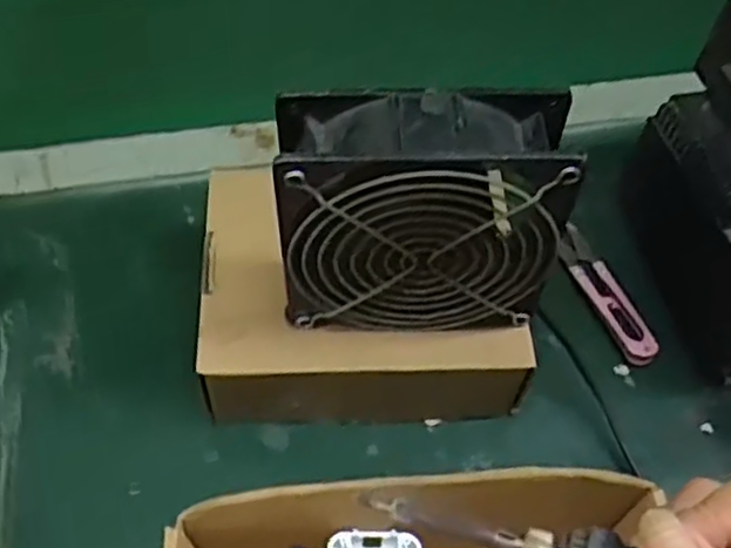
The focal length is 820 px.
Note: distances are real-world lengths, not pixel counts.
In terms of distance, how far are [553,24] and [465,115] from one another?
36.0cm

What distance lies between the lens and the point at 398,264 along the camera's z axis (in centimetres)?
36.0

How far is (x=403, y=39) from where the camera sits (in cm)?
72.3

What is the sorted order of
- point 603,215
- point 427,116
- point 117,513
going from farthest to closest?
point 603,215, point 117,513, point 427,116

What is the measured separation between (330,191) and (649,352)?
9.11 inches

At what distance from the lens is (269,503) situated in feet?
1.121

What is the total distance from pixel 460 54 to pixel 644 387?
0.360m

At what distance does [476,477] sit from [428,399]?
0.267 feet

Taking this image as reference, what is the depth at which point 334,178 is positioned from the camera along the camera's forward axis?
0.317 meters

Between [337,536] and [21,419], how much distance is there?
0.180 meters

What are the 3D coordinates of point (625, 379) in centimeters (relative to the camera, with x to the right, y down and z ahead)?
(14.4, 5.8, 45.3)

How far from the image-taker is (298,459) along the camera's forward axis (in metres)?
0.420

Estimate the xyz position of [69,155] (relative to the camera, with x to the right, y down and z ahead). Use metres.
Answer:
(-0.186, -0.075, 0.516)

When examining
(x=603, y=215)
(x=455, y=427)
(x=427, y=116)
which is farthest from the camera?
(x=603, y=215)

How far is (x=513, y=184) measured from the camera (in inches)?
12.69

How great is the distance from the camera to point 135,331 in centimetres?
45.5

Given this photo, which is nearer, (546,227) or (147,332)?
(546,227)

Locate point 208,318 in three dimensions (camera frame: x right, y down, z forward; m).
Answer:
(-0.077, 0.022, 0.401)

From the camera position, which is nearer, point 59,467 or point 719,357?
point 59,467

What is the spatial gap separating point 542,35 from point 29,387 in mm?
457

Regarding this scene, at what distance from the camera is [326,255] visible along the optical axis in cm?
35.1

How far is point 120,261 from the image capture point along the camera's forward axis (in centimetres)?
47.8

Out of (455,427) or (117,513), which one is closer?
(117,513)
